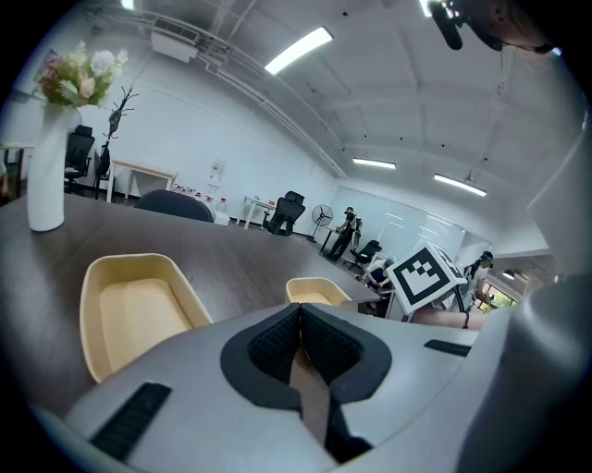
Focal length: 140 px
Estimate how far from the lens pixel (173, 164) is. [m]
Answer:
about 1.89 meters
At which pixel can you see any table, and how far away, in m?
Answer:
(232, 256), 0.35 meters
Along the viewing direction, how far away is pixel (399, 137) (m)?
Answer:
about 2.57 meters
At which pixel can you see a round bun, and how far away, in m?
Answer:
I'd need a view that shows the round bun, and this one doesn't.
